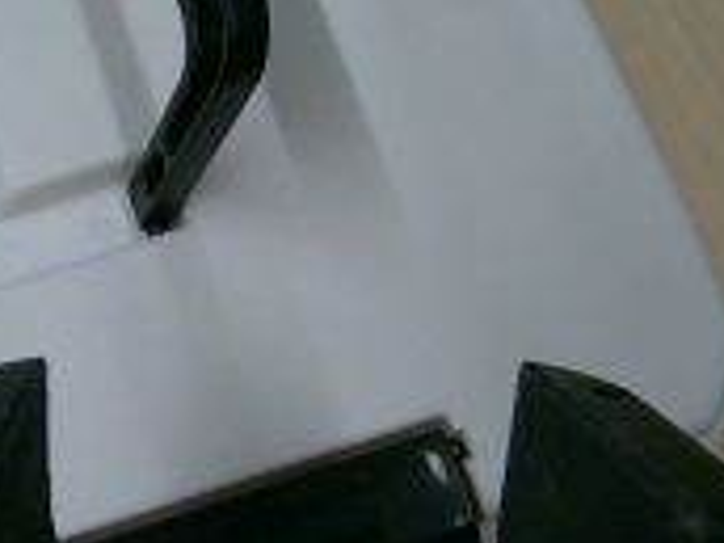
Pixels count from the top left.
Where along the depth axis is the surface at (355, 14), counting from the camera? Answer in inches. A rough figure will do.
7in
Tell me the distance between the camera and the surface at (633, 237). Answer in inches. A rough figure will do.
7in
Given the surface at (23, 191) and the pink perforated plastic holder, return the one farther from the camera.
I can't answer that: there isn't a pink perforated plastic holder in the photo.
